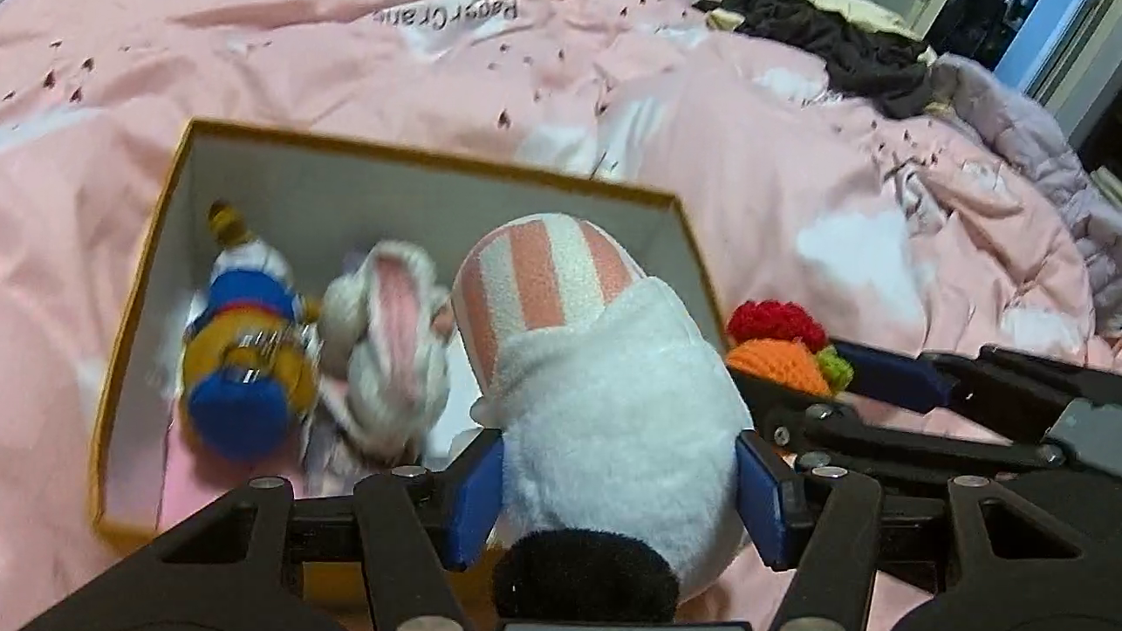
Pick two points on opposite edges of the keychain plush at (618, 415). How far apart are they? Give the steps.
Physical size ≈ 5.5 cm
Edge pixels: (503, 432), (741, 399)
Size in pixels = √((741 - 503)² + (432 - 399)²) = 240 px
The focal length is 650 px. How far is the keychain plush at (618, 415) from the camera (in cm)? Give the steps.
Distance from the camera = focal length × physical size / size in pixels = 650 × 5.5 / 240 = 14.9 cm
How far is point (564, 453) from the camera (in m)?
0.133
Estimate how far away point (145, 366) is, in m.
0.234
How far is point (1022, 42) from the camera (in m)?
2.977
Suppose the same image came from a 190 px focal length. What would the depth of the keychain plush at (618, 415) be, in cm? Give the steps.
Distance from the camera = focal length × physical size / size in pixels = 190 × 5.5 / 240 = 4.4 cm
